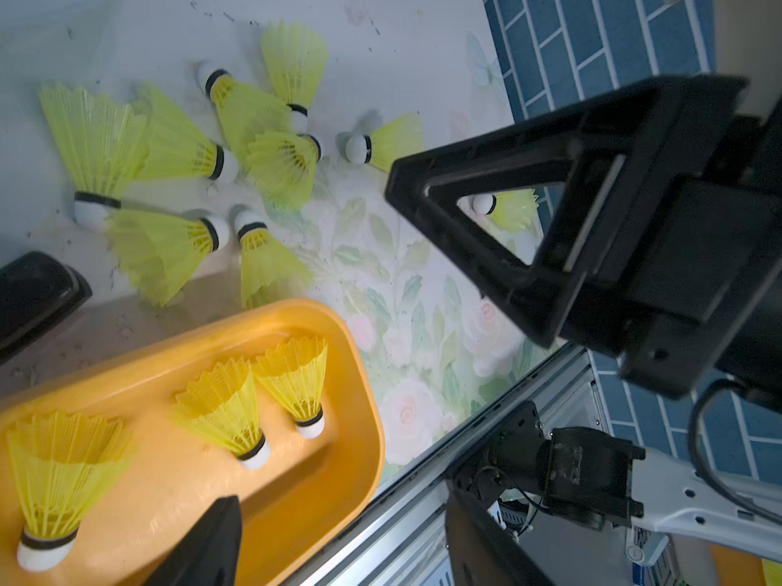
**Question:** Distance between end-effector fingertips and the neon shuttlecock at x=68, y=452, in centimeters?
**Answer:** 19.1

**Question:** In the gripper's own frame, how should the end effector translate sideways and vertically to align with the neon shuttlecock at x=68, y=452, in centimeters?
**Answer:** 16.2 to the left, 6.7 down

